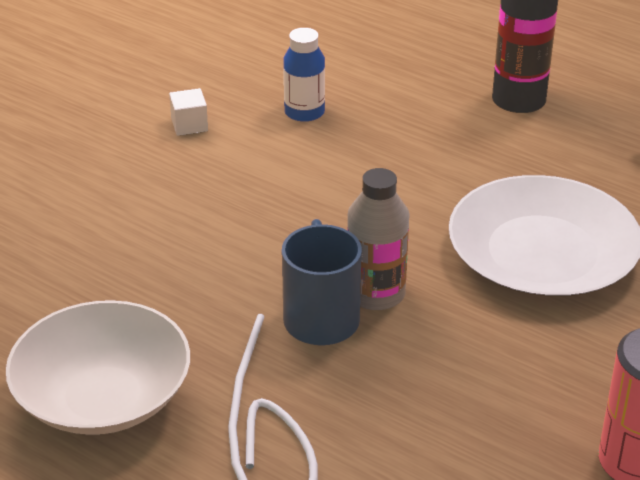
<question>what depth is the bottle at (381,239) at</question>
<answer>Seen from the camera, the bottle at (381,239) lies at a depth of 1.22 m.</answer>
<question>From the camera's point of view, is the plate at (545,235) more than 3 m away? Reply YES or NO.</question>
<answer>NO</answer>
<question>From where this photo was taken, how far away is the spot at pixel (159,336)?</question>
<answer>The distance from the camera to the spot at pixel (159,336) is 1.21 m.</answer>
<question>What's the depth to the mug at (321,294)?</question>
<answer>The mug at (321,294) lies at roughly 1.20 m from the camera.</answer>
